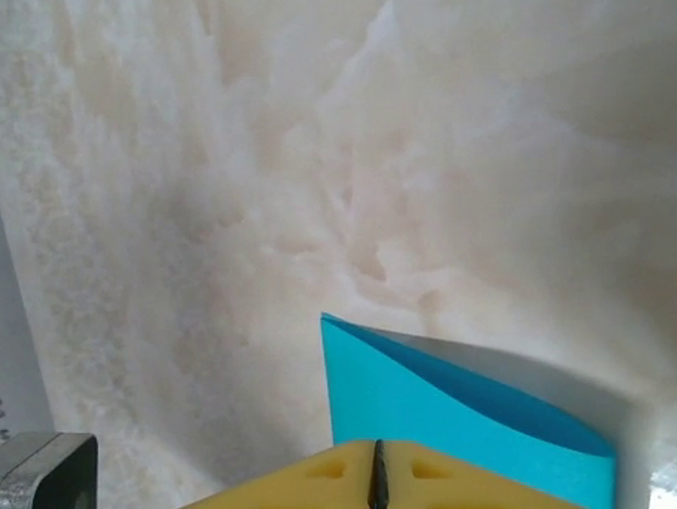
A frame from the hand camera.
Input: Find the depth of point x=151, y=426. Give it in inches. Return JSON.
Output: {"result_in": 13}
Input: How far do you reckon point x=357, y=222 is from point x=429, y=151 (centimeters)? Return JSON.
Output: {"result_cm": 3}
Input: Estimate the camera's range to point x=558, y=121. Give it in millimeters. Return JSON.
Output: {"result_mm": 98}
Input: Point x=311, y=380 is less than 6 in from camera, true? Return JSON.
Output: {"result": false}
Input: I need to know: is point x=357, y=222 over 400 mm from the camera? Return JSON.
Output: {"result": false}
